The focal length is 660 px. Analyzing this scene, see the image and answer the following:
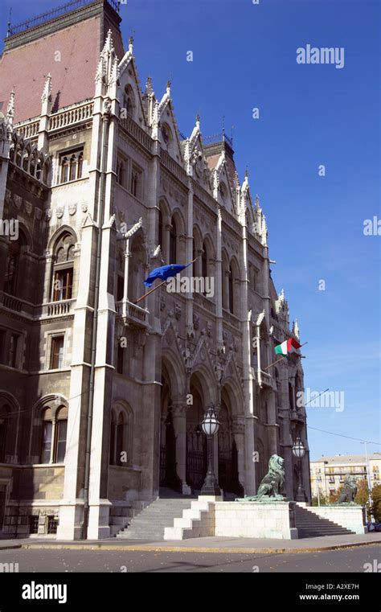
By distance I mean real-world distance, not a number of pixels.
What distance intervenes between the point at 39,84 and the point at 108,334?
1749cm

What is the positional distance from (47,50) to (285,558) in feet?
110

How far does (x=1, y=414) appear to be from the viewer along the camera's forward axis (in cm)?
2823

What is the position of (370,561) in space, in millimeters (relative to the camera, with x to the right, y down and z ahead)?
(4398, 6229, 16203)

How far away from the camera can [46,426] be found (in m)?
28.9

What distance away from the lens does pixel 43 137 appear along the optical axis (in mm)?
33469

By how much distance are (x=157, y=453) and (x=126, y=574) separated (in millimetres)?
18632

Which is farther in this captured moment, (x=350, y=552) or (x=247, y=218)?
(x=247, y=218)

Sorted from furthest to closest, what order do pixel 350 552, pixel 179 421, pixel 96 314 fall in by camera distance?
pixel 179 421
pixel 96 314
pixel 350 552

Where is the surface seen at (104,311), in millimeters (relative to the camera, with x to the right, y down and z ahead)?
(-3730, 243, 28703)

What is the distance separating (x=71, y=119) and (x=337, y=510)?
24.6m

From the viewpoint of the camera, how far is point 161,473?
1366 inches

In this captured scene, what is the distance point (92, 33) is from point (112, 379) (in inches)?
823

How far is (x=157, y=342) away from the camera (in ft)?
108

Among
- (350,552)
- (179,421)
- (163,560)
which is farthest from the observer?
(179,421)

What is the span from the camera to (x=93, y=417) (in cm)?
2769

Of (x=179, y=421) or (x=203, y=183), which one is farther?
(x=203, y=183)

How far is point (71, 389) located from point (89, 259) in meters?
5.83

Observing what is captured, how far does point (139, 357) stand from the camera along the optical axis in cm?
3216

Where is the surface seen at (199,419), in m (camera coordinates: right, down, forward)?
(0.57, 6.98, 40.97)

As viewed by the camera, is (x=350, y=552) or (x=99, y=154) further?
(x=99, y=154)

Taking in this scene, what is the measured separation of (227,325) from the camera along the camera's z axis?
4353cm

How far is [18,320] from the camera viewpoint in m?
29.6
